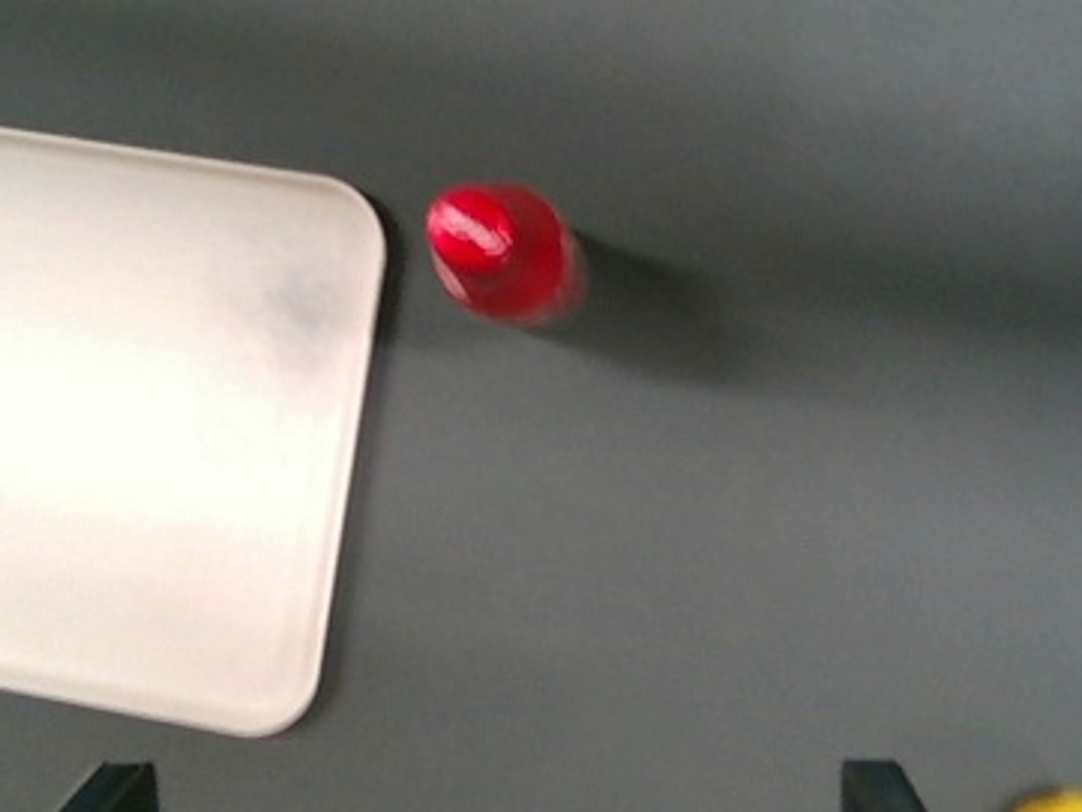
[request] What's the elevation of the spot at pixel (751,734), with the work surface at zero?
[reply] 0 mm
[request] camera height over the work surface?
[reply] 548 mm
